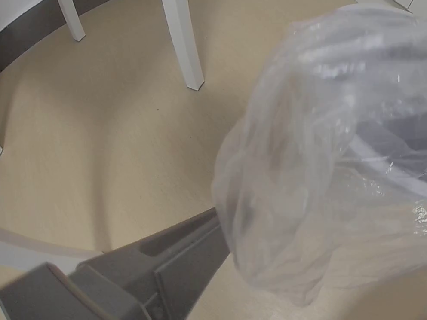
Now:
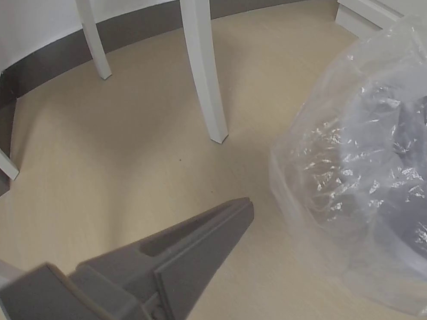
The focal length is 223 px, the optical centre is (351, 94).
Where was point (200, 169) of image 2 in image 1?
[178, 116]
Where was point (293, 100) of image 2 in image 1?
[269, 47]
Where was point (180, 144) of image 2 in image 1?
[157, 93]
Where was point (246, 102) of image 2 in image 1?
[221, 50]
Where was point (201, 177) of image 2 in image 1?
[179, 124]
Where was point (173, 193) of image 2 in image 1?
[152, 141]
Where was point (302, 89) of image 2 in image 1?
[278, 37]
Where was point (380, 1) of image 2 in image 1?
out of view
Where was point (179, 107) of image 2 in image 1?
[154, 59]
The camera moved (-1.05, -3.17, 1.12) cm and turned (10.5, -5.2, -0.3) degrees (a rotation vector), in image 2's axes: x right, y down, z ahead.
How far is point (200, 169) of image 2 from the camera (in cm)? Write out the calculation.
Match in image 1: (178, 116)
Lens distortion: too large to triangulate
Depth by eye ≈ 32.4 cm
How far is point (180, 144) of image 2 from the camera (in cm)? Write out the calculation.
Match in image 1: (157, 93)
Lens distortion: too large to triangulate
Depth by eye ≈ 34.1 cm
